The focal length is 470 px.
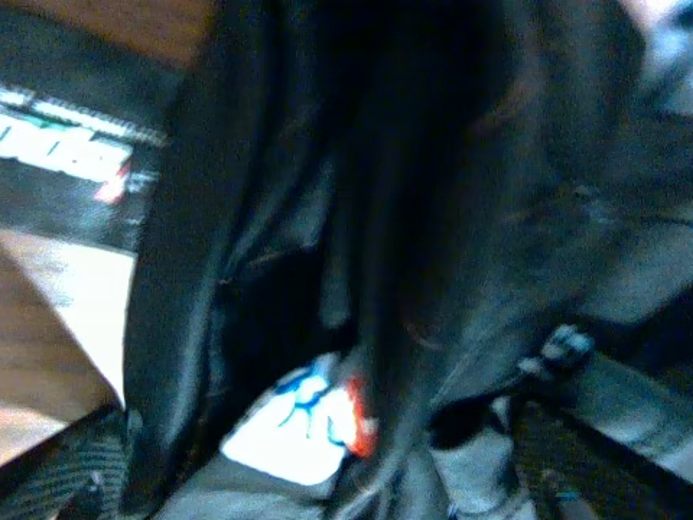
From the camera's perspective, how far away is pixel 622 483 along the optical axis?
0.217 ft

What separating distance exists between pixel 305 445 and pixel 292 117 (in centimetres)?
5.7

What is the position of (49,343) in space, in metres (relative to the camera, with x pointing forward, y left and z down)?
(0.077, 0.051, 0.014)

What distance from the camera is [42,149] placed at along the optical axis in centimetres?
6.0

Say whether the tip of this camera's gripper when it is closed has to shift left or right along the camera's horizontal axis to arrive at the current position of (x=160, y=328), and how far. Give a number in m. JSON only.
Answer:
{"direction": "left", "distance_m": 0.026}

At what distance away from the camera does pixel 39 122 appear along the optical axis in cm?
5.8

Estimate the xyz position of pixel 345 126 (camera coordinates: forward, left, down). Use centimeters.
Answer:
(7.0, 0.0, -2.0)

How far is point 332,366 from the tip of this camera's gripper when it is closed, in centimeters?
2.1

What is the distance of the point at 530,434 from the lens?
0.090 m

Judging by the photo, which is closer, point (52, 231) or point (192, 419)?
point (52, 231)

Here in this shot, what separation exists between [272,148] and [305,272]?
22mm

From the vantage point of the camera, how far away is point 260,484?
0.293 ft

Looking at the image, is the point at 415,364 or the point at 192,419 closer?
the point at 415,364

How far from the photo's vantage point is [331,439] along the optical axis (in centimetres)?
8.7

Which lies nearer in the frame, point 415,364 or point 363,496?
point 415,364

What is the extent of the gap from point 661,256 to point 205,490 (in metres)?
0.092

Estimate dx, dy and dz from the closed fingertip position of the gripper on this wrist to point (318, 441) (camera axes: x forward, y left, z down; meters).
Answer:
(-0.010, -0.001, -0.001)

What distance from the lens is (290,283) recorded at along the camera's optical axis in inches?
3.22

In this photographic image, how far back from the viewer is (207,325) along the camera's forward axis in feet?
0.261

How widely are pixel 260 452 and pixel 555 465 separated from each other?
0.167ft

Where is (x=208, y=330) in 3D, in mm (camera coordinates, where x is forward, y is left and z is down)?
(80, 24, 12)

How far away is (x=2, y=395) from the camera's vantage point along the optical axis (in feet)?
0.263

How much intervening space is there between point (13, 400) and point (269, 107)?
70mm

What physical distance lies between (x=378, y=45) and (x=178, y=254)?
1.70 inches
